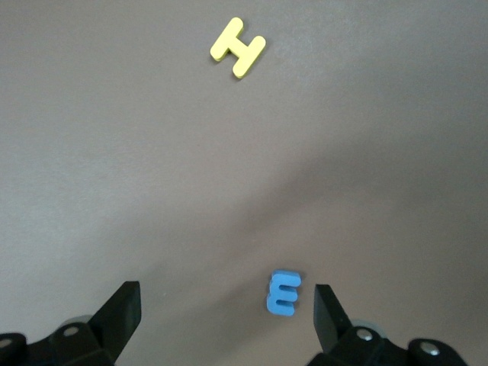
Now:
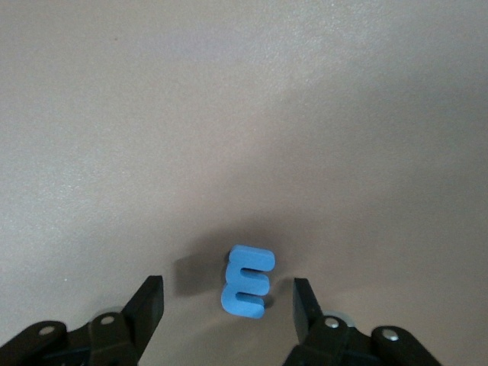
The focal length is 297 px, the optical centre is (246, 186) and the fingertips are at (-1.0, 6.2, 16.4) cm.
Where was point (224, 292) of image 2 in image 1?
[268, 300]
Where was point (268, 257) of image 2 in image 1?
[296, 278]
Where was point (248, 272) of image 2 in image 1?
[284, 287]
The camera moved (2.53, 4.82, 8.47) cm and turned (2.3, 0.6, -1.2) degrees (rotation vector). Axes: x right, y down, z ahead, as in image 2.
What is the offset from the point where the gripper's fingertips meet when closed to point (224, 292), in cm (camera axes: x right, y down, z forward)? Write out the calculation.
Match in image 1: (268, 300)
Lens distortion: small
Without the rotation = (268, 300) rotated by (-2.3, -0.6, 1.2) degrees = (263, 314)
Shift in x = 263 - 224 = 39 px
Pixels from centre = 263 - 246 = 17 px
Depth = (focal length * move right - pixels from centre * move ahead) / shift = (297 * 2.53 - 17 * 8.47) / 39 = (751.41 - 143.99) / 39 = 607.42 / 39 = 15.6 cm
Right of the camera = (x - centre x) * depth / focal length = (224 - 246) * 15.6 / 297 = -1.2 cm
Down from the camera = (y - centre y) * depth / focal length = (292 - 186) * 15.6 / 297 = 5.6 cm
Offset = (right, down, depth) - fingertips = (-1.2, 5.6, 15.6) - (-1.0, 6.2, 16.4) = (-0.2, -0.6, -0.8) cm
Is that point where the fingertips would close? yes
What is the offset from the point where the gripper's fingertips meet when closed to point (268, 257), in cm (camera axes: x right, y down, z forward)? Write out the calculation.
Match in image 1: (296, 278)
Lens distortion: small
Without the rotation = (296, 278) rotated by (-2.3, -0.6, 1.2) degrees = (291, 292)
Shift in y = 292 - 257 = 35 px
Pixels from centre = 292 - 186 = 106 px
Depth = (focal length * move down - pixels from centre * move ahead) / shift = (297 * 4.82 - 106 * 8.47) / 35 = (1431.54 - 897.82) / 35 = 533.72 / 35 = 15.2 cm
Right of the camera = (x - centre x) * depth / focal length = (268 - 246) * 15.2 / 297 = 1.1 cm
Down from the camera = (y - centre y) * depth / focal length = (257 - 186) * 15.2 / 297 = 3.6 cm
Offset = (right, down, depth) - fingertips = (1.1, 3.6, 15.2) - (-1.0, 6.2, 16.4) = (2.1, -2.6, -1.2) cm
Is that point where the fingertips would close? no
